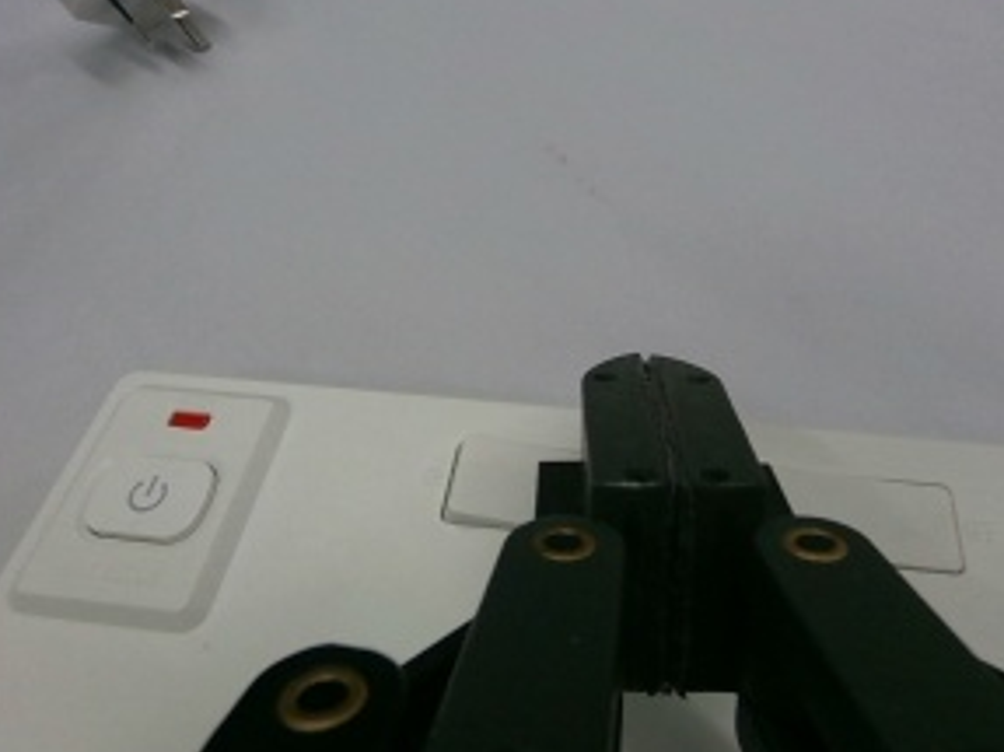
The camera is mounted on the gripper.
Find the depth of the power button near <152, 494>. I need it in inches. 4.4
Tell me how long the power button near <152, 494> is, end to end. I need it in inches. 0.7
